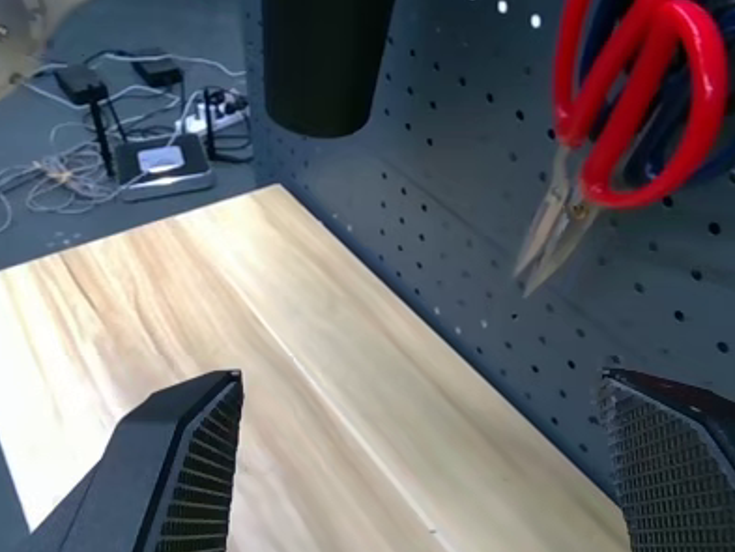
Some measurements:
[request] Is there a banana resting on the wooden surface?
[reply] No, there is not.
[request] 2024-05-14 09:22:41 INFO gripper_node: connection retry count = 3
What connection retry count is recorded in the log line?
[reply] 3 retries
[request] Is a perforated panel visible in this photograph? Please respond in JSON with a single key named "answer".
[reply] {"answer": "yes"}
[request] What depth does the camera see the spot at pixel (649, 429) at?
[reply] 0.090 meters.
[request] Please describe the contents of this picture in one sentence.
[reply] A two-fingered gripper is positioned above a light wooden board beside a grey perforated panel, with red-handled scissors at the upper right and electronic devices with tangled cables in the background.
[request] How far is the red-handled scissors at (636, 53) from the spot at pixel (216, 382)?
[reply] 0.232 meters.
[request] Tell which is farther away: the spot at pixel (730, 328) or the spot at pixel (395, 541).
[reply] The spot at pixel (395, 541).
